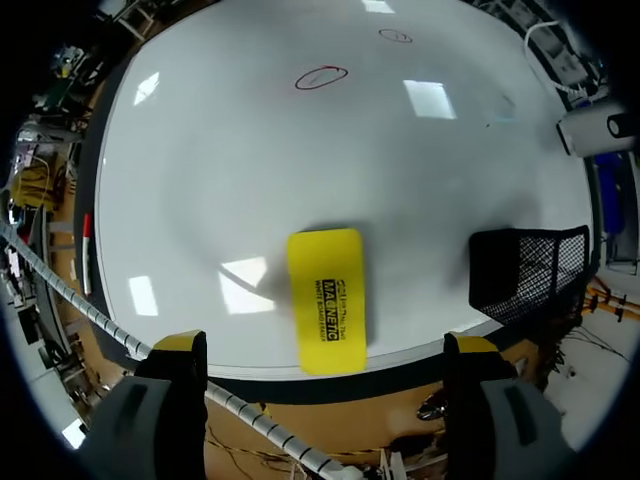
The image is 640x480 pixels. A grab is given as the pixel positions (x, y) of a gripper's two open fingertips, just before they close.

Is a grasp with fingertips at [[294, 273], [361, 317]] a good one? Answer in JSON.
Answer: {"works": false, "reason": "too_narrow"}

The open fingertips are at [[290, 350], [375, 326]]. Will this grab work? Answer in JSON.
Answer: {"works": true}

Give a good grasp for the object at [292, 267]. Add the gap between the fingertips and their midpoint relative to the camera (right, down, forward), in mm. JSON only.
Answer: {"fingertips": [[283, 304], [375, 298]], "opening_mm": 71, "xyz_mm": [3, 44, 157]}

